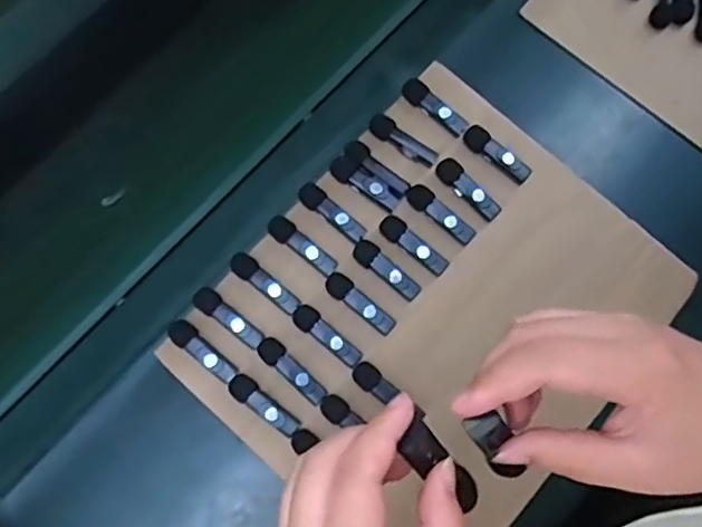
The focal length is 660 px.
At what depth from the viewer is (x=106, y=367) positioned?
567mm

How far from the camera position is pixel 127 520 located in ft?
1.817

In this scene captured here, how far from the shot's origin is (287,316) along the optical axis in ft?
1.741

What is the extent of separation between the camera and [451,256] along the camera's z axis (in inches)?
21.49

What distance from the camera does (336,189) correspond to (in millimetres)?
552

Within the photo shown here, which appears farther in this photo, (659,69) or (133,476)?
(659,69)

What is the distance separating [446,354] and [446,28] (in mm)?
319

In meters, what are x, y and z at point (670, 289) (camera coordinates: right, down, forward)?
(0.265, 0.022, 0.552)

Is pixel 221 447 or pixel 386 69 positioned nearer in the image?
pixel 221 447

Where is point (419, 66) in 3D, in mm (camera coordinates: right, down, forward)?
(63, -184, 617)

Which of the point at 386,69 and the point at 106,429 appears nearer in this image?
the point at 106,429

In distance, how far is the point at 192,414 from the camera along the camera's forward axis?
561 mm

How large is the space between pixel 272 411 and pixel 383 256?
0.152 metres

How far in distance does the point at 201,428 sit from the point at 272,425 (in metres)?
0.084

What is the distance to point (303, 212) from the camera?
548mm

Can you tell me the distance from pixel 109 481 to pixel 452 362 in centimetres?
30.5

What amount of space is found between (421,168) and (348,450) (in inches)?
13.49

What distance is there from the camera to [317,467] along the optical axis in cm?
26.3

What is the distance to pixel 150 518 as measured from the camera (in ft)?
1.818

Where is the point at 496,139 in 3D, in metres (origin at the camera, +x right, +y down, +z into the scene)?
(0.124, -0.106, 0.566)

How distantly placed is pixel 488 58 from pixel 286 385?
36.4 cm
